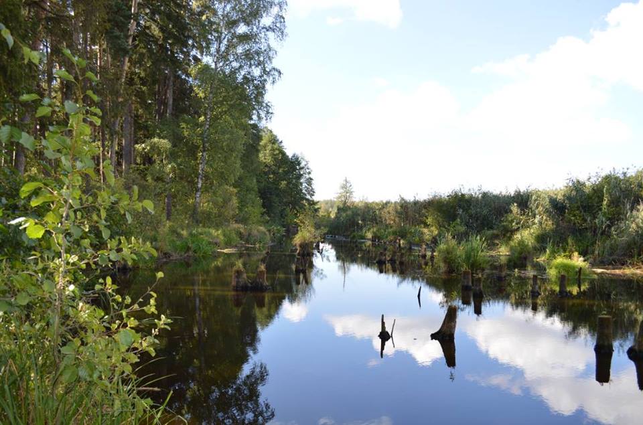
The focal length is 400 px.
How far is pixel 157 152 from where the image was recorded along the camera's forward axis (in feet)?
84.8

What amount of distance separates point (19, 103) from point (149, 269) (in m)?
10.0

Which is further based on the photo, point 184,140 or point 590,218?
point 184,140

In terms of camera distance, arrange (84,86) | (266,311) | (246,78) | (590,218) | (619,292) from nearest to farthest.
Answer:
(266,311)
(619,292)
(84,86)
(590,218)
(246,78)

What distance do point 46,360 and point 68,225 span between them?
1653 millimetres

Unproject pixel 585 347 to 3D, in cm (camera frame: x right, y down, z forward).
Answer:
(572, 291, 873)

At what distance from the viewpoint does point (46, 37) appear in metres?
11.2

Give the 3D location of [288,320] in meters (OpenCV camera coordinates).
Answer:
(-0.89, 2.89, 10.81)

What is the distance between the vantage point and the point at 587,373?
24.2 feet

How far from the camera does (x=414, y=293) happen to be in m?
14.6

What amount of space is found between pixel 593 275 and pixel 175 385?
657 inches

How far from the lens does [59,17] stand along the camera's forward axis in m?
10.3

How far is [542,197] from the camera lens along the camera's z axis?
2425cm

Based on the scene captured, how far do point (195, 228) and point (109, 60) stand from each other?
34.6ft

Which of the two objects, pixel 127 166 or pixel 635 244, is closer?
pixel 635 244

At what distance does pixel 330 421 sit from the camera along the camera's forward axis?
5.72 metres

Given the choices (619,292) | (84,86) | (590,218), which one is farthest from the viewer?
(590,218)

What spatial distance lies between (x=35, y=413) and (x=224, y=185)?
2639 centimetres

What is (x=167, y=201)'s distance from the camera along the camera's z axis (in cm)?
2594

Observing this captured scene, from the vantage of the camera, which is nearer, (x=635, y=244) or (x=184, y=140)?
(x=635, y=244)

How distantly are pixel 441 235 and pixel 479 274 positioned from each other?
13853 millimetres

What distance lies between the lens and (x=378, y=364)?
7.80m

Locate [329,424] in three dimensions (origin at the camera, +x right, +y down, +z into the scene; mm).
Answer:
(117, 2977, 5652)
